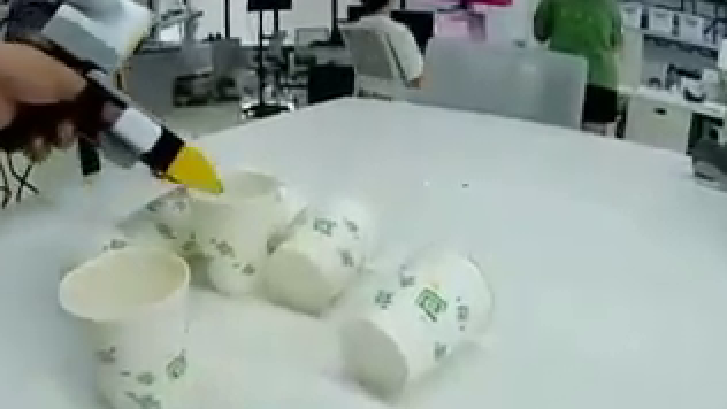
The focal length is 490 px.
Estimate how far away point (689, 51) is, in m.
3.518
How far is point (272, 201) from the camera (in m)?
0.364
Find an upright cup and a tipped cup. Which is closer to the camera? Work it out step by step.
Upright cup: pixel (127, 322), depth ≈ 20.9 cm
Tipped cup: pixel (415, 318), depth ≈ 26.3 cm
Comparison: 20.9 < 26.3
Closer: upright cup
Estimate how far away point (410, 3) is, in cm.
505.8
